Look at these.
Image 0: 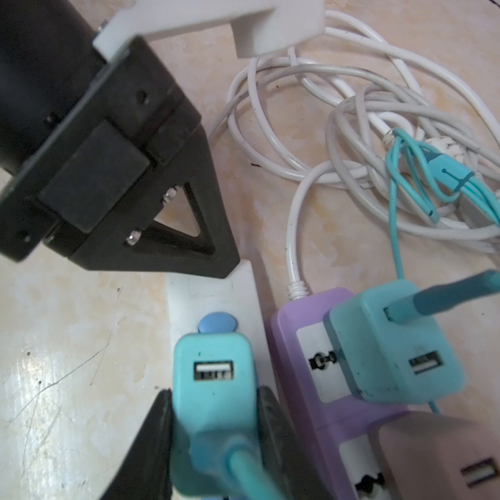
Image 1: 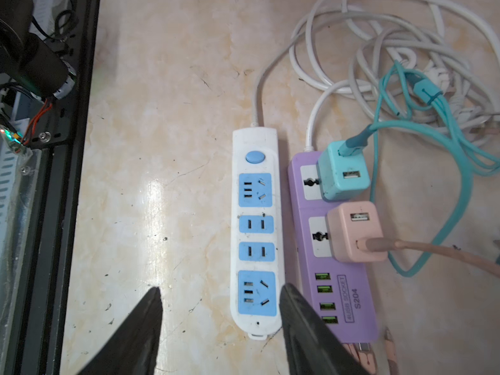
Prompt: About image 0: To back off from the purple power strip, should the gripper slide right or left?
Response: left

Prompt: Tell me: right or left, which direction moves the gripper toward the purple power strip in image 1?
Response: right

